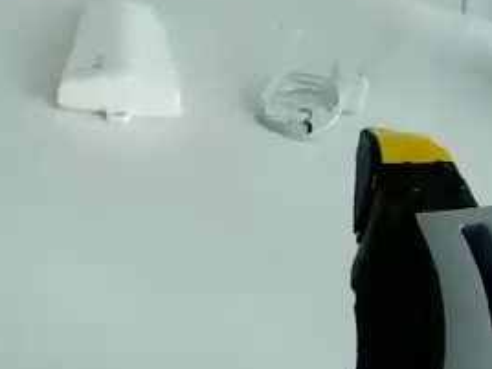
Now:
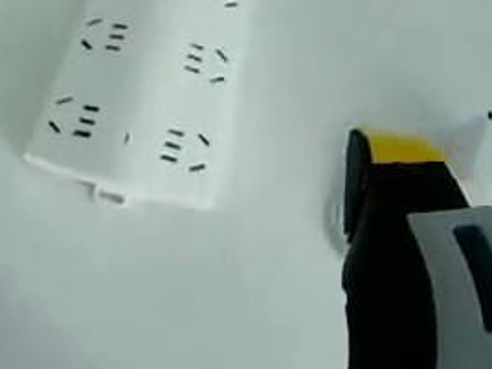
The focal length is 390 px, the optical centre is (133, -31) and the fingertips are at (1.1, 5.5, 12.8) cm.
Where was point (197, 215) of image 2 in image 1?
[172, 121]
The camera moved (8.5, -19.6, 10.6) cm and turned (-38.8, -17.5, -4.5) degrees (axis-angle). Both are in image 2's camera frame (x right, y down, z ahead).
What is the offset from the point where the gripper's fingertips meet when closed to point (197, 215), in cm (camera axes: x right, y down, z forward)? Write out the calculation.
Match in image 1: (172, 121)
Lens distortion: large, but it mostly cancels out here
Without the rotation = (172, 121) rotated by (38.8, 17.5, 4.5) degrees = (300, -147)
Disparity in y = -147 - 215 = -362 px
Pixels from centre = -147 - (-31) = -116 px
Depth = (focal length * move down - pixels from centre * move ahead) / disparity = (390 * (-19.6) - (-116) * 10.6) / (-362) = (-7644 - (-1229.6)) / (-362) = -6414.4 / (-362) = 17.7 cm
Right of the camera ~ 3.4 cm
Down from the camera ~ 13.3 cm
Offset = (right, down, depth) - fingertips = (3.4, 13.3, 17.7) - (1.1, 5.5, 12.8) = (2.3, 7.8, 4.9) cm
If I closed now, would that point be between the fingertips? no
